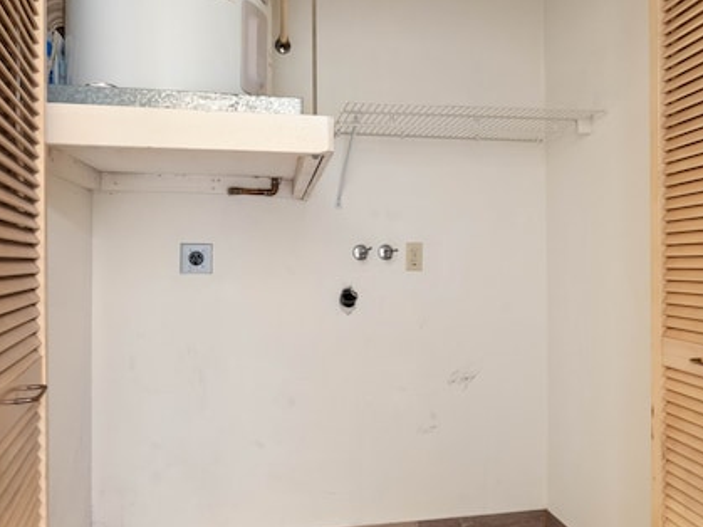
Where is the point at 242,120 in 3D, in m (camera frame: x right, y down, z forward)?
(-0.25, -0.33, 1.23)

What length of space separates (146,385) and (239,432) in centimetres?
38

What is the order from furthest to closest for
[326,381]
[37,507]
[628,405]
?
[326,381]
[628,405]
[37,507]

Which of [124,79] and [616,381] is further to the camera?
[616,381]

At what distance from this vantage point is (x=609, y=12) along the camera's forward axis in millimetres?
1785

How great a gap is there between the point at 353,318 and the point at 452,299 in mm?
409

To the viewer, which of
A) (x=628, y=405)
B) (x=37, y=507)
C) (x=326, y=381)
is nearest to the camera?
(x=37, y=507)

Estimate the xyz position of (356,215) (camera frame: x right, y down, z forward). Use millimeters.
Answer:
(19, -184, 2032)

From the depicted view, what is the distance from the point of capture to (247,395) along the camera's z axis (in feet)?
6.42

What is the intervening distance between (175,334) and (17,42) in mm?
1139

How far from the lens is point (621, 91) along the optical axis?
1733 mm

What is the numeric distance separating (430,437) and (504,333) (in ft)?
1.69

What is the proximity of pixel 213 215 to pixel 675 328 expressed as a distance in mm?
1485

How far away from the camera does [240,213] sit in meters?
1.95

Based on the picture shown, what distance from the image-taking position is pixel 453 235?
211cm

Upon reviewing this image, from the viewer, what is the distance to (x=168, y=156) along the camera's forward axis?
1445mm

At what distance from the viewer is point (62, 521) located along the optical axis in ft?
5.13

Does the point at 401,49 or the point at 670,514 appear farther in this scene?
the point at 401,49

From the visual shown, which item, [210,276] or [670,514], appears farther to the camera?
[210,276]

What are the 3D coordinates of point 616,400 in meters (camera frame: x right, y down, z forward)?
(0.88, 0.46, 1.75)

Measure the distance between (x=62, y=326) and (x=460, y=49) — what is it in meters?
1.76

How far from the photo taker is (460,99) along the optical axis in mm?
2118

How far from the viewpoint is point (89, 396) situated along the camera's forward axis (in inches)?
72.3
